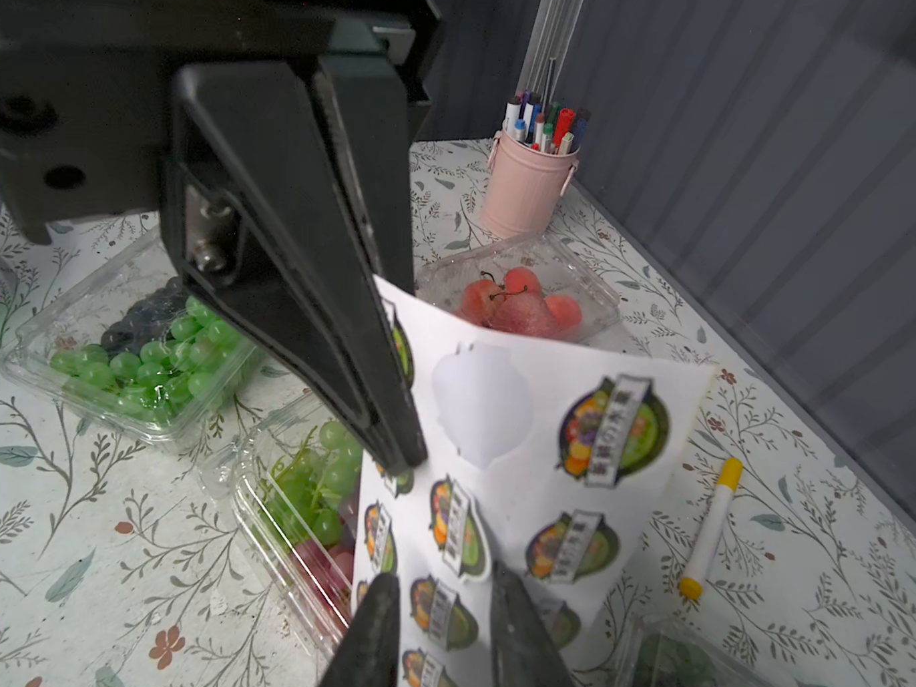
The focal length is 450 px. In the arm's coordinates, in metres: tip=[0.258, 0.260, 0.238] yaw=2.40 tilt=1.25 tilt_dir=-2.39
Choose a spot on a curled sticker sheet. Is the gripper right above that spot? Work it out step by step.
Curled sticker sheet: pixel (558, 424)
Spot straight below the gripper: (453, 600)
Gap right in the picture ~ 0.009 m
Gap up in the picture ~ 0.014 m
Picture right, in the arm's axes = (cos(yaw), sin(yaw)) = (cos(2.40), sin(2.40)) = (-0.737, 0.675)
Picture up, in the arm's axes = (-sin(yaw), cos(yaw)) = (-0.675, -0.737)
Move = gap right * picture right + gap up * picture up = 0.009 * (-0.737, 0.675) + 0.014 * (-0.675, -0.737) = (-0.016, -0.004) m
Goal = tip + move = (0.258, 0.260) + (-0.016, -0.004) = (0.242, 0.256) m
Length of the move = sqrt((-0.016)**2 + (-0.004)**2) = 0.016 m
Lined up (within 0.02 m)? 0.016 < 0.02, so yes
